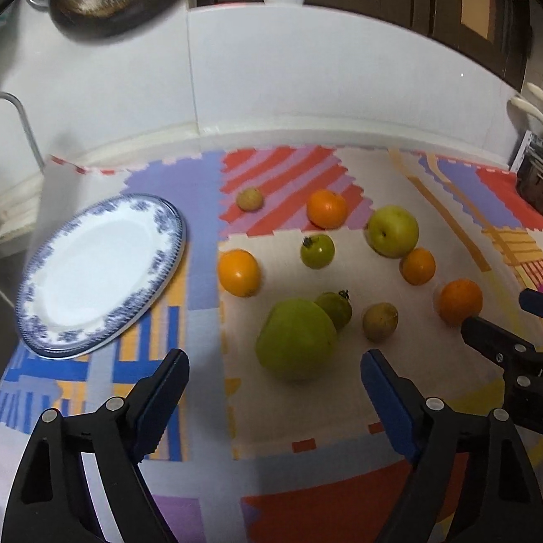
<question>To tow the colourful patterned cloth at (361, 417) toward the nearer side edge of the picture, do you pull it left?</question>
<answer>no</answer>
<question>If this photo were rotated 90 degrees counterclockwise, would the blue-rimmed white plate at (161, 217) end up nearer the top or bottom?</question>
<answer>bottom</answer>
